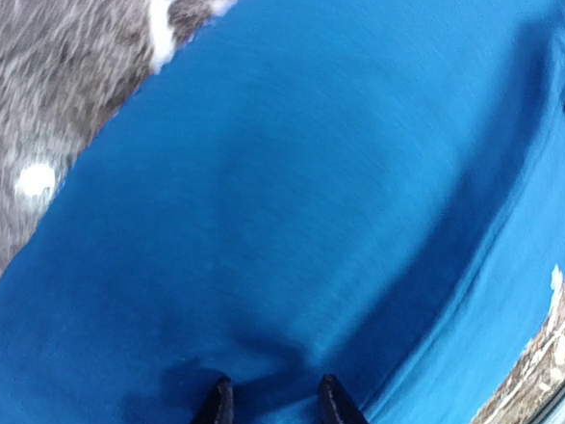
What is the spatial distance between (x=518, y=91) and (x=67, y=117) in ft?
0.558

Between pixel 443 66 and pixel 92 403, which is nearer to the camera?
pixel 92 403

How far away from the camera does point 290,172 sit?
9.5cm

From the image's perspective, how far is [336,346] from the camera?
0.105 meters

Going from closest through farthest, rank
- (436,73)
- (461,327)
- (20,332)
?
(20,332) < (436,73) < (461,327)

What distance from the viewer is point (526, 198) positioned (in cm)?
12.5

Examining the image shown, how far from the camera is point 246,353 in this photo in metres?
0.095

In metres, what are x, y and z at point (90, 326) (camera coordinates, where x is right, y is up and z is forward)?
(-0.053, -0.032, 0.078)

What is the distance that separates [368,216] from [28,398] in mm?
129

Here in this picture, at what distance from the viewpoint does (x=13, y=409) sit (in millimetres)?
70

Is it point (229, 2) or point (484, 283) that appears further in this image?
point (484, 283)

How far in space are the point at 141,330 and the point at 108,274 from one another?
1.8cm

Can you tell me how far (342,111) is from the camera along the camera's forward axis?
95 millimetres

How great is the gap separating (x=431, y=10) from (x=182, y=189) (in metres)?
0.104

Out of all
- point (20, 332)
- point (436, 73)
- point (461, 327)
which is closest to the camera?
point (20, 332)

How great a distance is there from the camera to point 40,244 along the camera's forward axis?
0.072 meters

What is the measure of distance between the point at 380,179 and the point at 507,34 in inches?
3.74

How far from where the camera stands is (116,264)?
81 millimetres

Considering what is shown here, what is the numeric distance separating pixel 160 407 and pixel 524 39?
204 mm

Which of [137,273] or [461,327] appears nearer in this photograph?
[137,273]

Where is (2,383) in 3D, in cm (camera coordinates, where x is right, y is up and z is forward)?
(-9.0, -5.5, 6.9)

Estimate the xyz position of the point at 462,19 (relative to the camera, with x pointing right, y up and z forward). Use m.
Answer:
(0.069, 0.073, 0.099)

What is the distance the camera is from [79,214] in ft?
0.252
